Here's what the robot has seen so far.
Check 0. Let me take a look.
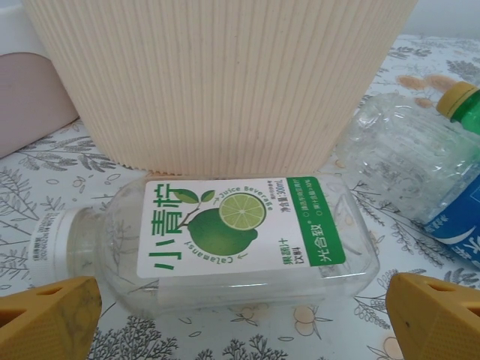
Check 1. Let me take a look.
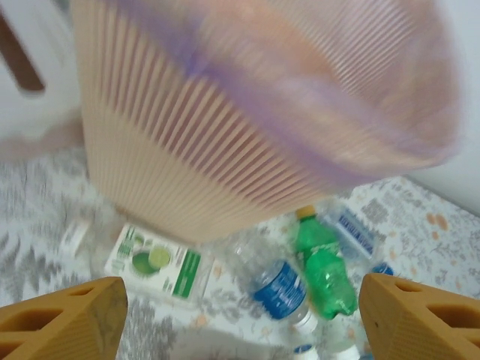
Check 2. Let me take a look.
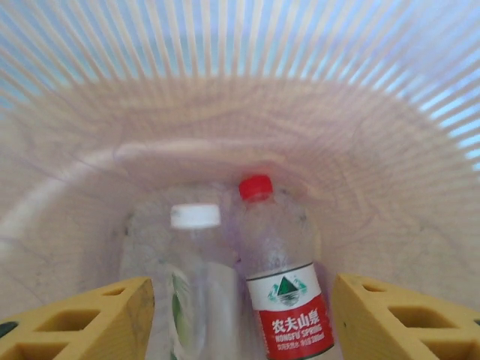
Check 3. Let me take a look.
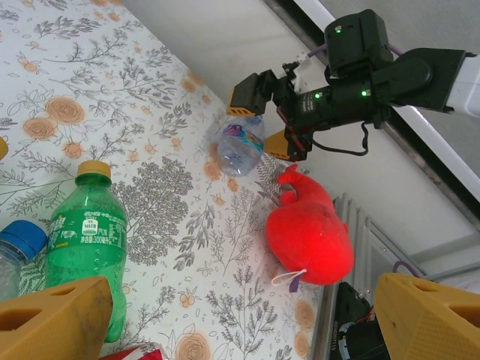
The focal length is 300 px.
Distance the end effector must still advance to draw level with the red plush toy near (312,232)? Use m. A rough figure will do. 0.24 meters
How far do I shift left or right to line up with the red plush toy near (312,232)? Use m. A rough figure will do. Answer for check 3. 0.09 meters to the right
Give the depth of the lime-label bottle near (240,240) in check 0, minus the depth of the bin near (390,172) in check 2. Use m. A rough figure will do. -0.03 meters
